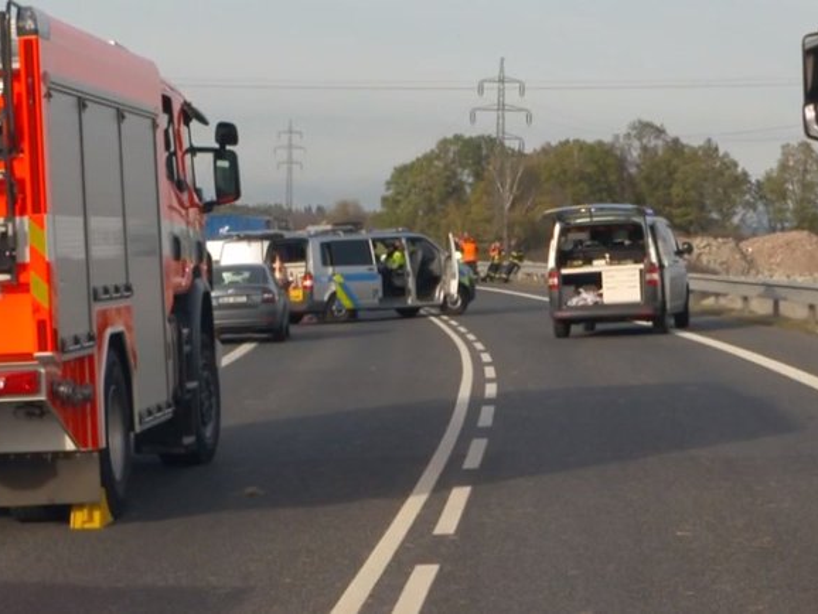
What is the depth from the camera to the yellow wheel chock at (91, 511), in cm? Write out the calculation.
Opposite edges: (69, 516), (114, 516)
Physical size across the view ≈ 27.1 cm
Size in pixels = 114 - 69 = 45 px
Focal length ≈ 1970 px
Distance from the camera = focal length * physical size / size in pixels = 1970 * 27.1 / 45 = 1186.4 cm
